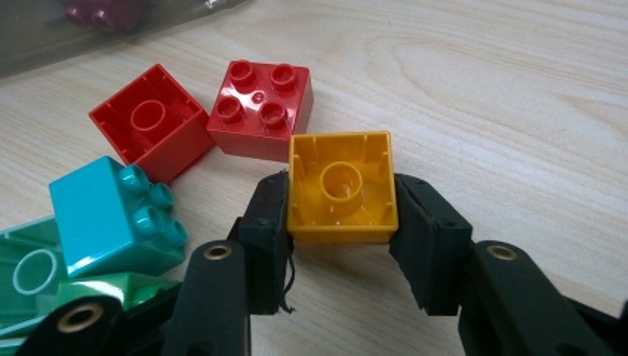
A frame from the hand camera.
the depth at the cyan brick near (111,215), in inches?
3.6
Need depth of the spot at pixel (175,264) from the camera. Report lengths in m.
0.112
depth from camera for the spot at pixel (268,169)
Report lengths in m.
0.127
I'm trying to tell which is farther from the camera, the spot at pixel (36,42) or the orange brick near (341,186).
spot at pixel (36,42)
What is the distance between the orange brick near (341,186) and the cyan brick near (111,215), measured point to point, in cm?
6.6
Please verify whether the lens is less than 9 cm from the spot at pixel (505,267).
Yes
